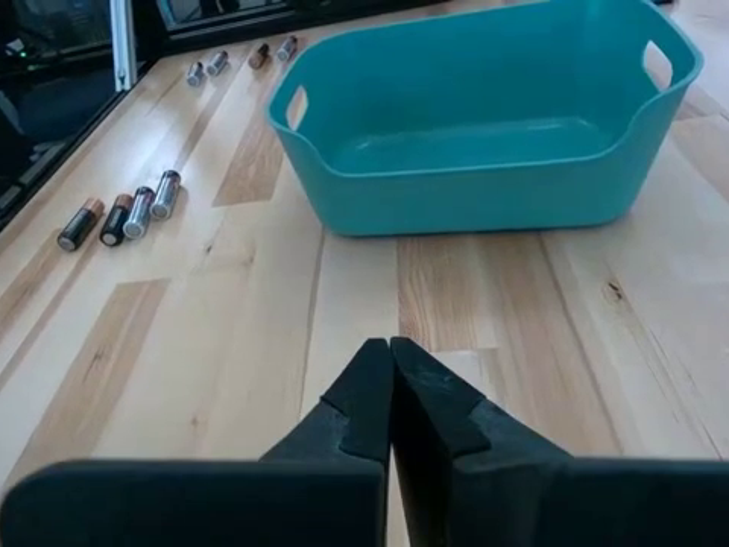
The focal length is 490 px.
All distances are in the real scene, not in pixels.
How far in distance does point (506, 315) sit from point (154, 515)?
0.22 meters

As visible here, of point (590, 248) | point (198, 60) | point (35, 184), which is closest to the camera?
point (590, 248)

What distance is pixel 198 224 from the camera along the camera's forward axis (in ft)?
1.12

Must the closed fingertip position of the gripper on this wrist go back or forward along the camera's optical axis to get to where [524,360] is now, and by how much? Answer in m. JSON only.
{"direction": "forward", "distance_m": 0.105}

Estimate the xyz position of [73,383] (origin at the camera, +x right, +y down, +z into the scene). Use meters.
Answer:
(-0.152, 0.057, 0.247)

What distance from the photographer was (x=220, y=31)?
2.205 ft

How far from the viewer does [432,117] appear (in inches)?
14.49

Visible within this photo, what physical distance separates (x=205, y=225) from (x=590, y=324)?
0.25 meters

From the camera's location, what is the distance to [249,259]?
0.30 meters

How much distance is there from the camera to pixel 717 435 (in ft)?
0.58

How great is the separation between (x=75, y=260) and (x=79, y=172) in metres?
0.15

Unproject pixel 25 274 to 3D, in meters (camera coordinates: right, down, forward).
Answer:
(-0.239, 0.000, 0.331)

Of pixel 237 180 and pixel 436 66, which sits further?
pixel 237 180

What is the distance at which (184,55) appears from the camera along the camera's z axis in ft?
2.24

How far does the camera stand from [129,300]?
291mm

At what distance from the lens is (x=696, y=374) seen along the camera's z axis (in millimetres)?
197

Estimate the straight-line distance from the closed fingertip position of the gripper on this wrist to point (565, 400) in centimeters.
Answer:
11.9

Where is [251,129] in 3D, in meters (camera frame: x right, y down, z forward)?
(-0.104, -0.132, 0.448)

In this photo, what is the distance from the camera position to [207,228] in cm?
33.5

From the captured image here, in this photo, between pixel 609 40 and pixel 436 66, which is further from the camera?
pixel 436 66

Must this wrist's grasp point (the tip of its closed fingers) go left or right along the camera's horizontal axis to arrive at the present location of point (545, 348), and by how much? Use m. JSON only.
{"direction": "right", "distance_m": 0.074}

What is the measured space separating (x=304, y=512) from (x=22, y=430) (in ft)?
0.85

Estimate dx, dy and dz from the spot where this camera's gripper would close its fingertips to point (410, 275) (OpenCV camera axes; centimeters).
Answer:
(2.0, -1.9, 15.6)

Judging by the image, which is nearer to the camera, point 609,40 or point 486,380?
point 486,380

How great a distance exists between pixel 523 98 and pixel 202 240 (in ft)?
0.80

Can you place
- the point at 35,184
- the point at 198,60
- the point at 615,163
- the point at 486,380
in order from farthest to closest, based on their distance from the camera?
the point at 198,60 > the point at 35,184 > the point at 615,163 > the point at 486,380

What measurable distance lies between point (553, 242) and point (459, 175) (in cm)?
6.8
